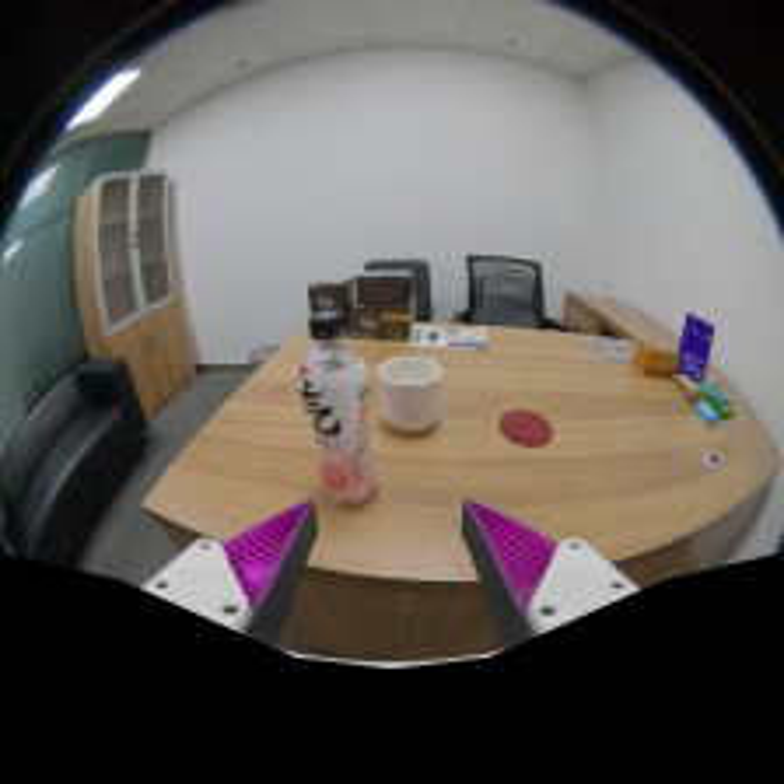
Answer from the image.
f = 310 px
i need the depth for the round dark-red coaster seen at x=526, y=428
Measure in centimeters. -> Depth: 43.9 cm.
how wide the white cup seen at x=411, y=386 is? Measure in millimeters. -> Close to 75 mm.
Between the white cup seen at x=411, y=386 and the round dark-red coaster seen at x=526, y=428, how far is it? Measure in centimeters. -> It's about 20.0 cm.
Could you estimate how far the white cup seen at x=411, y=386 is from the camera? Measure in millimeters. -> Depth: 390 mm.
